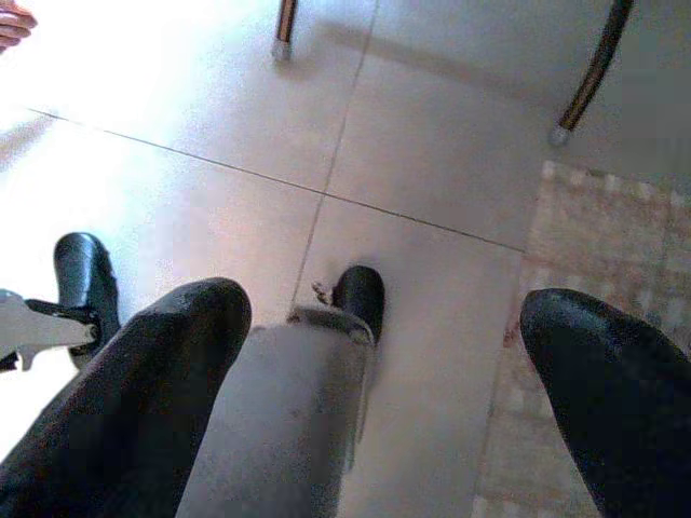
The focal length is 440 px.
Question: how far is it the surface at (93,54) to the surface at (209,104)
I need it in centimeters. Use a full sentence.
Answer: The actual distance between the surface at (93,54) and the surface at (209,104) is close to 18 centimetres.

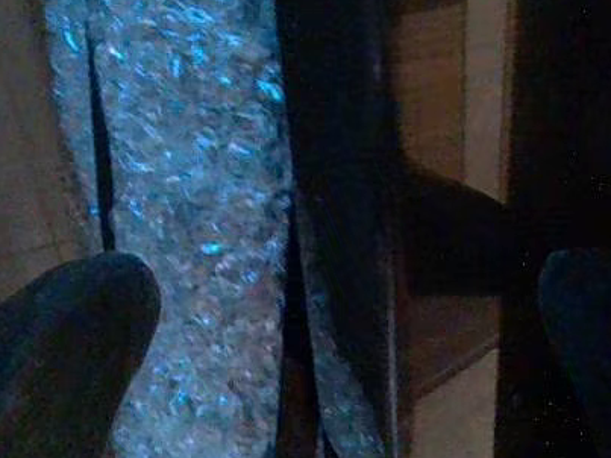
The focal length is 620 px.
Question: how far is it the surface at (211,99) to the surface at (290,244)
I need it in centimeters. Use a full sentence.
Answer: The actual distance between the surface at (211,99) and the surface at (290,244) is close to 3 centimetres.

